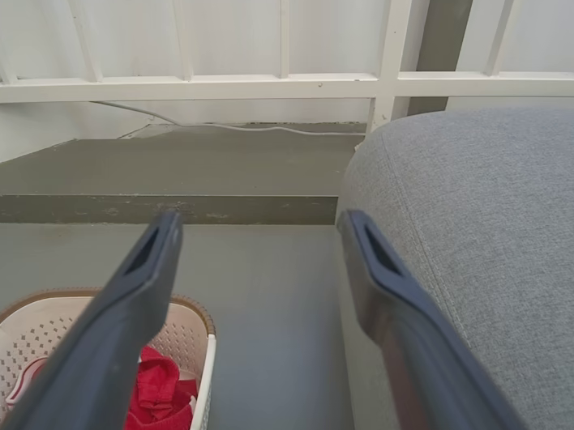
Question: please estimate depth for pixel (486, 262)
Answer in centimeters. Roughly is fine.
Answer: 30

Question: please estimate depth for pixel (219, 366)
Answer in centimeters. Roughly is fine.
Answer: 58

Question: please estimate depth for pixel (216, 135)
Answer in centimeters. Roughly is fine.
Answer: 101

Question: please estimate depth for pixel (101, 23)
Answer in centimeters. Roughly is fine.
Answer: 86

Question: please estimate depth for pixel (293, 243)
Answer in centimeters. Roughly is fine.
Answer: 79

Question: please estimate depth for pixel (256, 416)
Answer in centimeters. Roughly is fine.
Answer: 53

